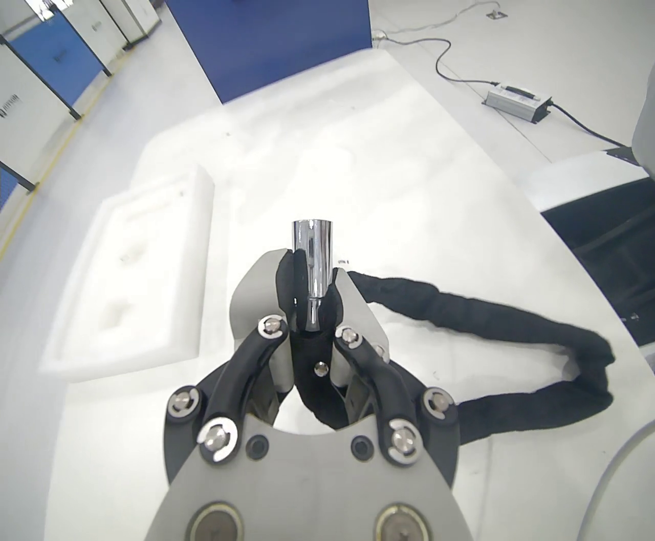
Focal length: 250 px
| estimated depth of the table at (435, 194) | 29 cm |
| distance camera to the lock at (312, 250) | 11 cm |
| closer to viewer the spot at (313, 273) vs the spot at (503, 105) | the spot at (313, 273) |
| range to the spot at (109, 436) | 24 cm |
| the spot at (262, 142) depth value | 45 cm |
